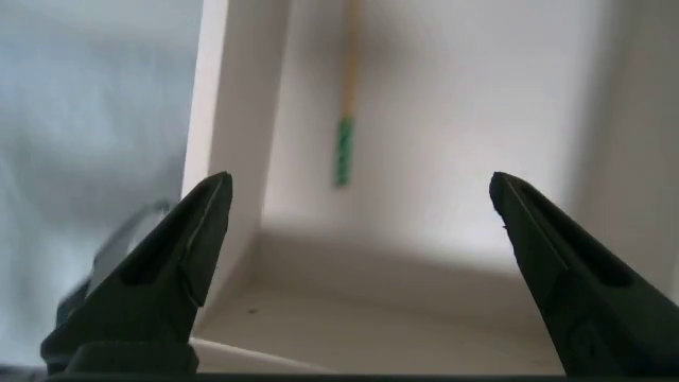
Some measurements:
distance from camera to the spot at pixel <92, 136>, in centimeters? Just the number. 83.8
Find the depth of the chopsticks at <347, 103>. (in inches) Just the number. 15.0
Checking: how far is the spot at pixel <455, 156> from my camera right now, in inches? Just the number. 14.8
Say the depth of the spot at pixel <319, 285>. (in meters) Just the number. 0.385
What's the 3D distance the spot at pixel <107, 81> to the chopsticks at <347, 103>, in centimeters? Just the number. 72.7
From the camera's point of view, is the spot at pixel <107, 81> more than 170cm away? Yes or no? no
